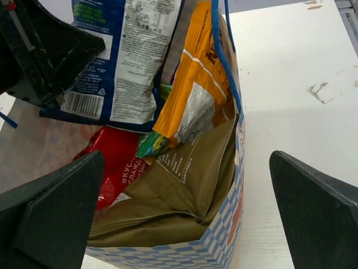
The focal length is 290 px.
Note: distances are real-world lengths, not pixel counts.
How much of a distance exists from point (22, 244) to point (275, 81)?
0.546 metres

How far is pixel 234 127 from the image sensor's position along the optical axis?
9.63 inches

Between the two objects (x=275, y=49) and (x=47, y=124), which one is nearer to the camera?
(x=47, y=124)

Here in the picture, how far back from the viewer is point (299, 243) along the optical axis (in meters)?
0.112

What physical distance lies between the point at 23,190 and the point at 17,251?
0.023 metres

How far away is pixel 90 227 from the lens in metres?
0.134

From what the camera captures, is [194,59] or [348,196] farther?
[194,59]

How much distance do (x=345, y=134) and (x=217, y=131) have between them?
0.325m

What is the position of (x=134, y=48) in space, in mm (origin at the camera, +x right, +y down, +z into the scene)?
(-46, -89, 299)

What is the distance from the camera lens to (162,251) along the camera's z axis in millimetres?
205

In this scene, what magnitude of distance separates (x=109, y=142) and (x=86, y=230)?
22.5 cm

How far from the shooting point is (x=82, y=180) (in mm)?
123

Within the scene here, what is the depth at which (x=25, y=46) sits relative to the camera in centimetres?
19.7

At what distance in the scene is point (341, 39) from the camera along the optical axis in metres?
0.570

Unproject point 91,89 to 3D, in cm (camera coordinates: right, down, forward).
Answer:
(-9.1, -4.8, 30.5)

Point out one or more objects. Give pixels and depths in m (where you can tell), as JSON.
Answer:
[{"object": "blue cord handle", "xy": [217, 28]}, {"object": "red packet", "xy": [113, 163], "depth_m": 0.352}, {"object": "orange packet", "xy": [194, 81], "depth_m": 0.294}, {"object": "olive-brown packet", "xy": [183, 177], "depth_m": 0.280}]

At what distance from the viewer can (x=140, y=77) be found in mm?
306

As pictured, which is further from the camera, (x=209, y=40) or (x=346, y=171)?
(x=346, y=171)
